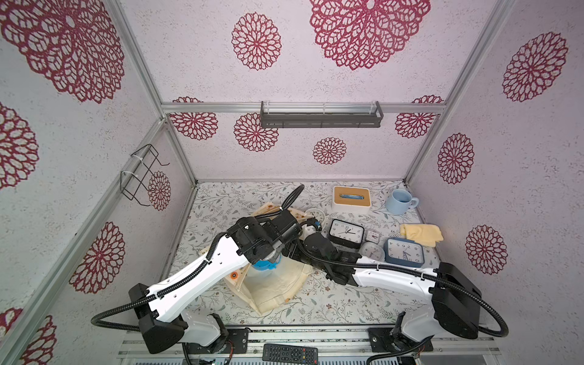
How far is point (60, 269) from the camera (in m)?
0.528
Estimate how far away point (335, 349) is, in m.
0.745
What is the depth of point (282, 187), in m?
1.203
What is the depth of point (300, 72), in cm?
85.6
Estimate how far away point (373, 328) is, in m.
0.771
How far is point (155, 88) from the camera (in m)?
0.885
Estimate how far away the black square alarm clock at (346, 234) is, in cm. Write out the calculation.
Edges: (329, 228), (363, 239)
Actual span: about 15.1 cm
Span in the image = sqrt((363 - 329)^2 + (239 - 228)^2) = 36 px
Focal length: about 230 px
Depth = focal length * actual span / span in the image = 230 * 15.1 / 36 = 96.5 cm
